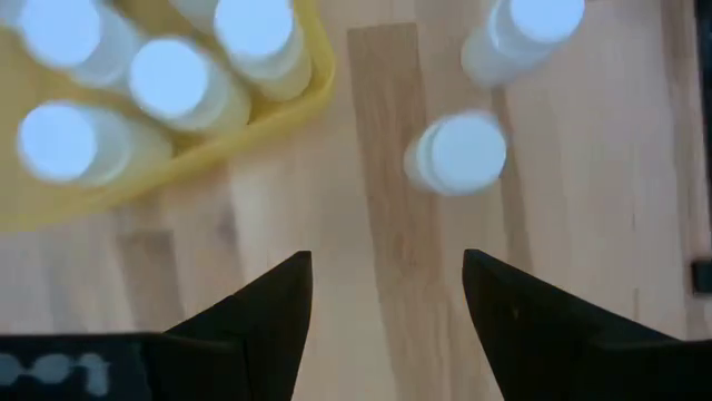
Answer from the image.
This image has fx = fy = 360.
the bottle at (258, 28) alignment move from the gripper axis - Left: 0.056 m / up: 0.075 m.
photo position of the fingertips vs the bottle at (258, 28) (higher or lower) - Lower.
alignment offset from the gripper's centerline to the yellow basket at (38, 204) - Left: 0.222 m / down: 0.025 m.
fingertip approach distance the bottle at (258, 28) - 0.084 m.
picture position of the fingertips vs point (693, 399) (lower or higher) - Higher.
